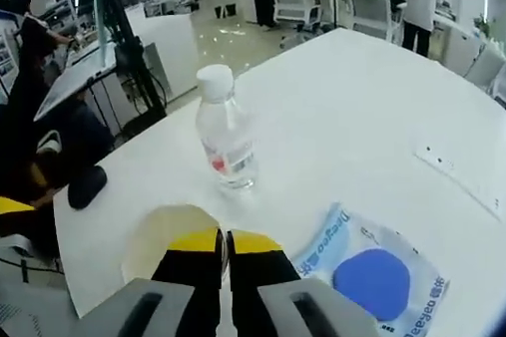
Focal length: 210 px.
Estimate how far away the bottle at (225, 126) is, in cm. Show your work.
True size: about 5.5 cm
Edge pixels: (199, 135), (249, 119)
Apparent size = sqrt((249 - 199)^2 + (135 - 119)^2) = 52 px
Distance from the camera = focal length * true size / apparent size = 210 * 5.5 / 52 = 22.2 cm
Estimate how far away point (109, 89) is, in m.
1.508
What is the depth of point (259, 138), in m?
0.363
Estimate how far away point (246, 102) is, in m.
0.449
